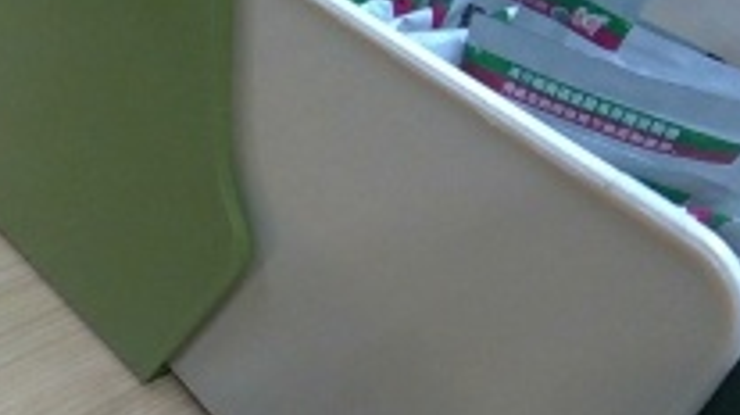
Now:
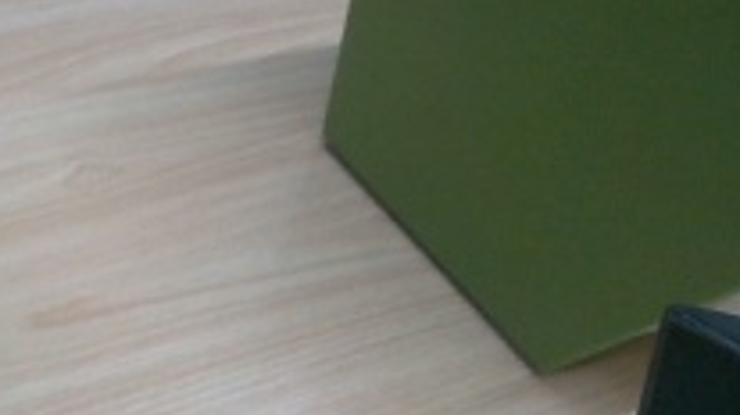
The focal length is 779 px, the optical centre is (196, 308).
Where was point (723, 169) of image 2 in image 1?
[181, 151]
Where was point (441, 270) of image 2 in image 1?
[51, 281]
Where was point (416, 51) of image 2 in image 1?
out of view
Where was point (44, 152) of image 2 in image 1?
out of view
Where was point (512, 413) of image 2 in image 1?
out of view
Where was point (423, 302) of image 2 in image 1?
[27, 323]
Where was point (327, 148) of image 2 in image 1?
out of view
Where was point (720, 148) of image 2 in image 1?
[172, 128]
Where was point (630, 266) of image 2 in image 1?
[160, 262]
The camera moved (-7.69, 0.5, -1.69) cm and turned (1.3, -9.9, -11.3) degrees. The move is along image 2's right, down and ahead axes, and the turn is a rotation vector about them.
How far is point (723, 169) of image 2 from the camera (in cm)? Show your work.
Same point in image 1: (181, 151)
Lens distortion: small
With the camera's turn undone = (181, 151) rotated by (-1.3, 9.9, 11.3) degrees = (345, 180)
Disparity in x = 345 − 723 = -378 px
Pixels from centre = 345 − 196 = 149 px
Depth = (focal length × move right − pixels from centre × move ahead) ÷ disparity = (779 × (-7.69) − 149 × (-1.69)) ÷ (-378) = (-5990.51 − (-251.81)) ÷ (-378) = -5738.7 ÷ (-378) = 15.2 cm
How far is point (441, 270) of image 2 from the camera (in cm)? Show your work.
Same point in image 1: (51, 281)
Lens distortion: small
With the camera's turn undone = (51, 281) rotated by (-1.3, 9.9, 11.3) degrees = (193, 285)
Disparity in x = 193 − 441 = -248 px
Pixels from centre = 193 − 196 = -3 px
Depth = (focal length × move right − pixels from centre × move ahead) ÷ disparity = (779 × (-7.69) − (-3) × (-1.69)) ÷ (-248) = (-5990.51 − 5.07) ÷ (-248) = -5995.58 ÷ (-248) = 24.2 cm
